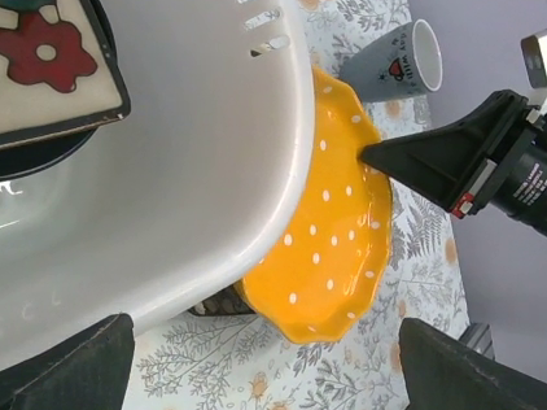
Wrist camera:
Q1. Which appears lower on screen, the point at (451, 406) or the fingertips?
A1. the point at (451, 406)

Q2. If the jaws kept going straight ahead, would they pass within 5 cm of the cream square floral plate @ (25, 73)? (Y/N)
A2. N

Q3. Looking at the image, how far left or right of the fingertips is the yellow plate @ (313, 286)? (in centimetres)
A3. right 3.3 cm

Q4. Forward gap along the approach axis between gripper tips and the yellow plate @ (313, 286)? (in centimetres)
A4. 15.3 cm

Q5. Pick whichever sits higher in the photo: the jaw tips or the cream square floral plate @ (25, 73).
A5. the cream square floral plate @ (25, 73)

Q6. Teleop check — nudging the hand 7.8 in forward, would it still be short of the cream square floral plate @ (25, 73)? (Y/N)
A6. N

